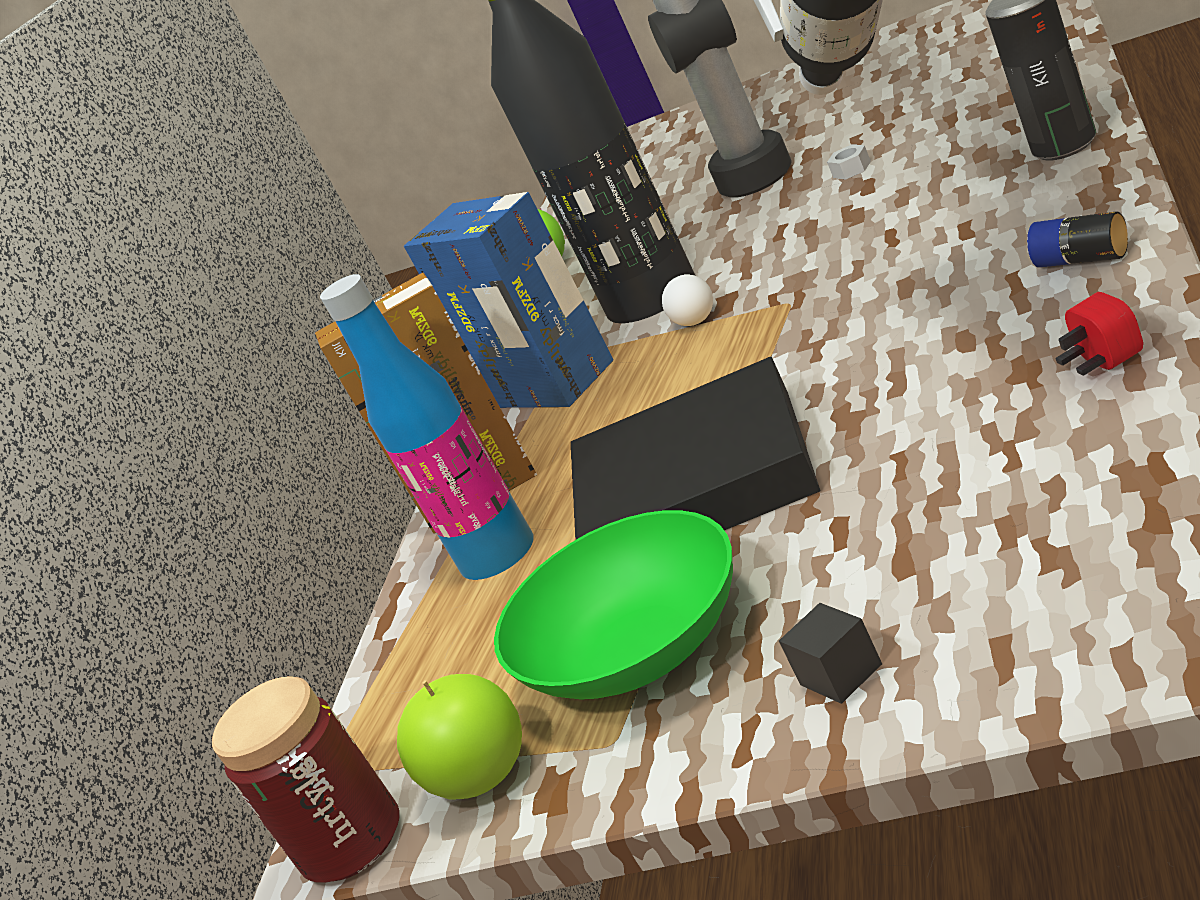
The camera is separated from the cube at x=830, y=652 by 0.812 m.
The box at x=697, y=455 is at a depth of 1.038 m.
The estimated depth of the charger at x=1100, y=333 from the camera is 0.952 m.
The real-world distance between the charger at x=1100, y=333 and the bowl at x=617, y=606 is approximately 0.346 m.
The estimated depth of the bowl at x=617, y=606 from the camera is 0.983 m.
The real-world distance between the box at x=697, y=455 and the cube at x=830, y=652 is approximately 0.255 m.
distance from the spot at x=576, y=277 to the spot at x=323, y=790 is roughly 0.748 m
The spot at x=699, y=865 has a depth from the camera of 2.018 m.
